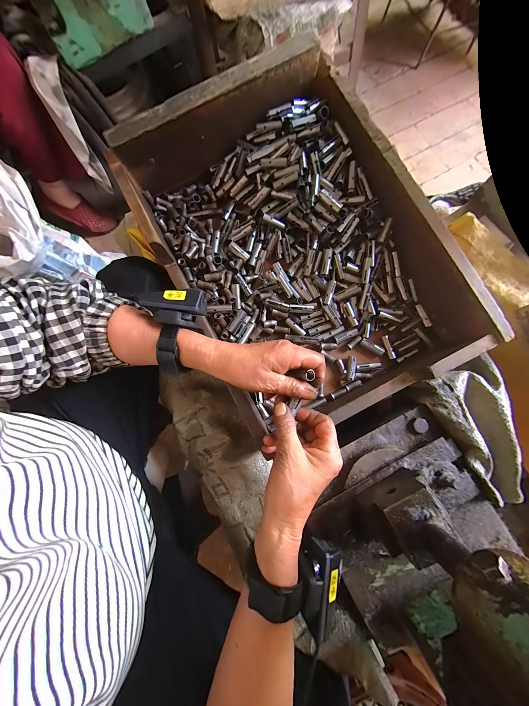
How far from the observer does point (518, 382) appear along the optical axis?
459 millimetres

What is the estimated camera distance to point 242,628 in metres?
0.22

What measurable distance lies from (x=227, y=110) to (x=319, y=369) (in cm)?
36.9

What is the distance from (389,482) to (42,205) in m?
1.19

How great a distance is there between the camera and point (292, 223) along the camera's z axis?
352 millimetres

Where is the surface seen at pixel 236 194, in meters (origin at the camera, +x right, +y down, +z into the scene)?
(-0.045, -0.256, 0.373)

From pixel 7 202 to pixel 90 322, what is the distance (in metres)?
0.47

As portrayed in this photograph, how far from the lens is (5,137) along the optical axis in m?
0.57

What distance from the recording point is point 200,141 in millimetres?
333

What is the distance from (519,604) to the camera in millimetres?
116

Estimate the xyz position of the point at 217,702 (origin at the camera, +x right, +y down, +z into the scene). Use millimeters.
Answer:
(-42, 311, 206)

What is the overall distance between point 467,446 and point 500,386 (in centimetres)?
9.0

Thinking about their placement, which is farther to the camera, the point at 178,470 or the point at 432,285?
the point at 178,470

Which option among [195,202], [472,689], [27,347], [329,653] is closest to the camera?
[472,689]

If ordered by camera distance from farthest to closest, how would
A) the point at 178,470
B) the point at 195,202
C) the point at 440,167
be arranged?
1. the point at 440,167
2. the point at 178,470
3. the point at 195,202

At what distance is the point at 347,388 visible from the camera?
0.35 m

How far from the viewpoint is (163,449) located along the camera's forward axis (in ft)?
1.51

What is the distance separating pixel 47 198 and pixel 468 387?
3.965ft

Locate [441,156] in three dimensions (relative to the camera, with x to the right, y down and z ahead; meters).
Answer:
(0.663, -0.733, 0.865)

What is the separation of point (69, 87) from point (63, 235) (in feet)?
1.05

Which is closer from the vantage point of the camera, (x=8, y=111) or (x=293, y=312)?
(x=293, y=312)

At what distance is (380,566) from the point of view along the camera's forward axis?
0.29 m

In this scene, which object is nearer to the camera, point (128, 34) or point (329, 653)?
point (329, 653)
